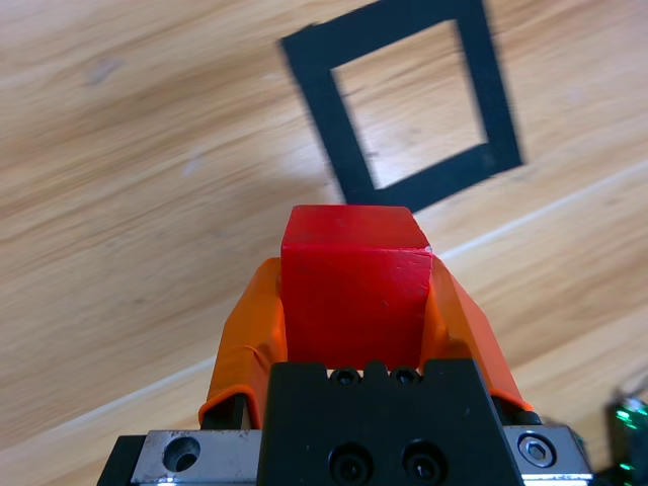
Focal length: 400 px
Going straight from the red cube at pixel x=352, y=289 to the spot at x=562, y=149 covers 174 mm.
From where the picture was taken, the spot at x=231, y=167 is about 191 mm away.
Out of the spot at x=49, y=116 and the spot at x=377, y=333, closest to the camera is the spot at x=377, y=333.
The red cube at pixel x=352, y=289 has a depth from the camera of 111 mm.
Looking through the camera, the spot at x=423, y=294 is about 112 mm away.
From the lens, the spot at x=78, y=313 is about 195 mm away.
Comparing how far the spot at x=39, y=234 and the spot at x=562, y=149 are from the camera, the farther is the spot at x=562, y=149.
